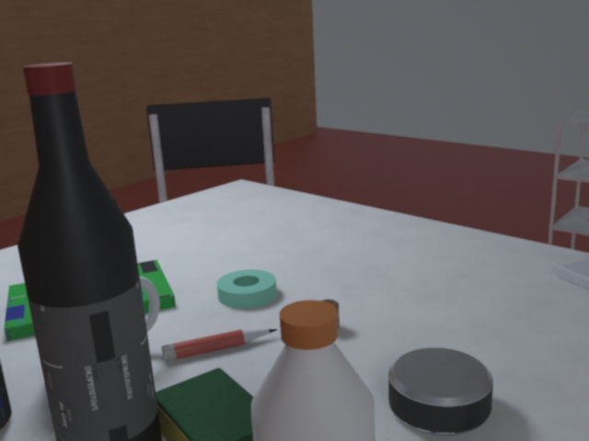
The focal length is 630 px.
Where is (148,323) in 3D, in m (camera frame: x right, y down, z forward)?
(-0.148, 0.105, 0.643)

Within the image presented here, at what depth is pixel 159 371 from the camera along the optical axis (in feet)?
2.012

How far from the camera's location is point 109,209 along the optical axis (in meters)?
0.421

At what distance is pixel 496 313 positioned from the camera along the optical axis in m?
0.692

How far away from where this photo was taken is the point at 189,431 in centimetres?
46.6

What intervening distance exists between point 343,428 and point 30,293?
0.760 feet

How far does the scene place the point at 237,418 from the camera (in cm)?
47.8

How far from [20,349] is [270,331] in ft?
0.867

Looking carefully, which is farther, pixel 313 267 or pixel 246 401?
pixel 313 267

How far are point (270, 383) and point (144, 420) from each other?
17.6 centimetres

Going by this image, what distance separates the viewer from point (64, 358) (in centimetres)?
42.4

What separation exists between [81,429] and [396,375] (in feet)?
0.812

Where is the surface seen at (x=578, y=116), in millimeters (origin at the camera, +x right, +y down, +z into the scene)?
(965, -355, 2153)

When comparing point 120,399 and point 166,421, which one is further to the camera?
point 166,421

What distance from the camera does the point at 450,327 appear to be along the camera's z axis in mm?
668

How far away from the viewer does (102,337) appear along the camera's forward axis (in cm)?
42.3

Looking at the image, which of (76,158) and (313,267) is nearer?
(76,158)
